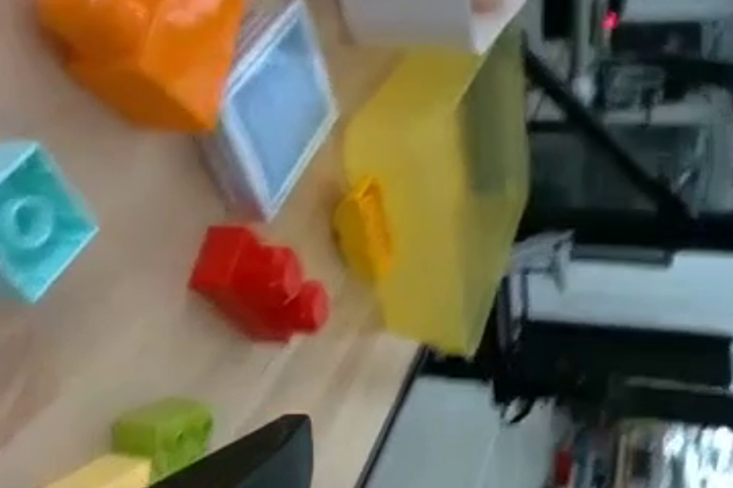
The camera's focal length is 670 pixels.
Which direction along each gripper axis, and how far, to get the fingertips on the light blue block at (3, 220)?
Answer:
It's 133 millimeters to the left, 21 millimeters up and 76 millimeters forward.
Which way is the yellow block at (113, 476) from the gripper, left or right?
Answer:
left
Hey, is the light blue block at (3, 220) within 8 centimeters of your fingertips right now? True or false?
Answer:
False
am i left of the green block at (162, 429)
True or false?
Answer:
False
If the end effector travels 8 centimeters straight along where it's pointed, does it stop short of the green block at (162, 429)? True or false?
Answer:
True
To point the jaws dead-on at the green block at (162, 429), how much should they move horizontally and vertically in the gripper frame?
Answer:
The in-plane displacement from the gripper axis to the green block at (162, 429) amounts to 123 millimeters to the left and 66 millimeters down.
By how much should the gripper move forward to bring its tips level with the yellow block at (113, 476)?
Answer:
Around 97 millimeters to go.
